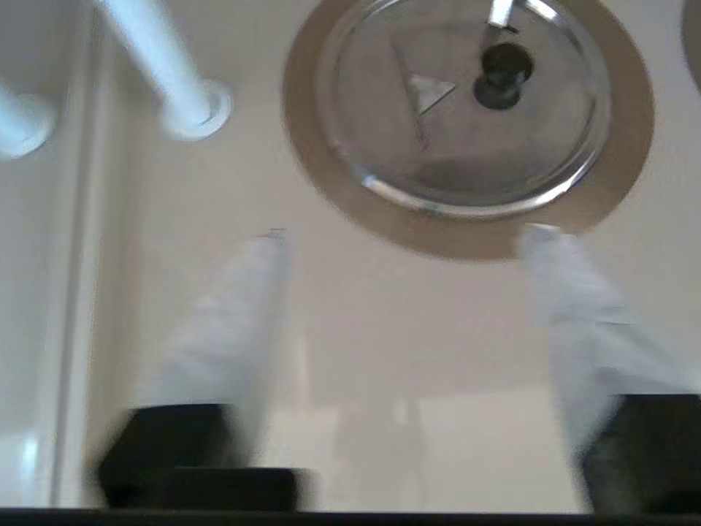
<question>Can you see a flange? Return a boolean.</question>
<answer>true</answer>
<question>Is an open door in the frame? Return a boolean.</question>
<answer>false</answer>
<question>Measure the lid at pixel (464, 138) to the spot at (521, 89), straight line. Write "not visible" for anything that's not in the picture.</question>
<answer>approx. 7.1 cm</answer>
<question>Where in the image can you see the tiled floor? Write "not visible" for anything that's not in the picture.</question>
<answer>not visible</answer>
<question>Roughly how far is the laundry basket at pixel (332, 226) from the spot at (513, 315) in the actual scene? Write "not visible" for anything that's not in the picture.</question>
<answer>not visible</answer>
